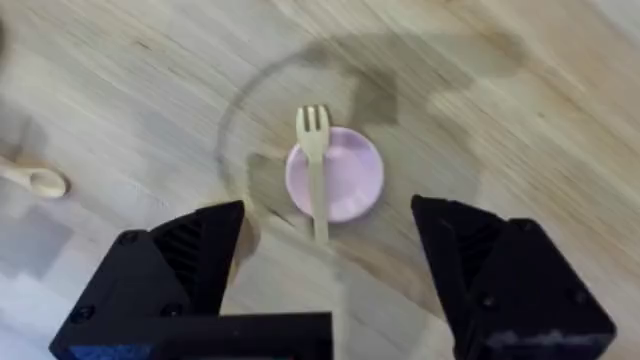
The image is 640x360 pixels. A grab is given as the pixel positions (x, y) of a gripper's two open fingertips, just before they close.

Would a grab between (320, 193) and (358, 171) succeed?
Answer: No

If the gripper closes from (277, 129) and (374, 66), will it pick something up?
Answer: No

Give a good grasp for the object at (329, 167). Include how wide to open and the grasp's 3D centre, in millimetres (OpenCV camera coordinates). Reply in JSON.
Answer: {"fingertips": [[282, 193], [376, 137]], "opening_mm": 90, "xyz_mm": [3, -8, 300]}

